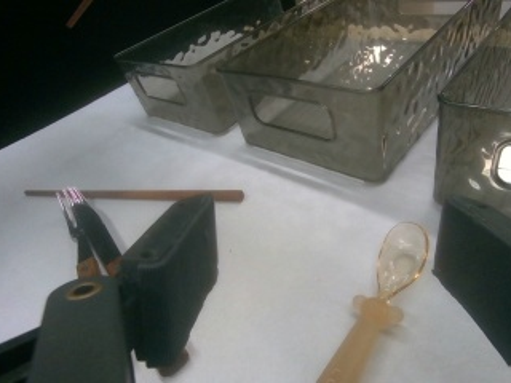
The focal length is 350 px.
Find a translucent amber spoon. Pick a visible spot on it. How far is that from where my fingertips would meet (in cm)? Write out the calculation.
Where the fingertips would meet: pixel (322, 211), depth ~ 11.2 cm
Translucent amber spoon: pixel (392, 280), depth ~ 19.8 cm
Forward = object depth - fingertip depth = 19.8 - 11.2 = 8.6 cm
Right of the fingertips ~ 4.7 cm
Down from the fingertips ~ 4.4 cm
Total distance = sqrt(forward**2 + right**2 + down**2) = sqrt(8.6**2 + 4.7**2 + 4.4**2) = 10.7 cm
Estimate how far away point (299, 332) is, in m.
0.187
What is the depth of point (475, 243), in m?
0.081
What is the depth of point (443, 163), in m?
0.205
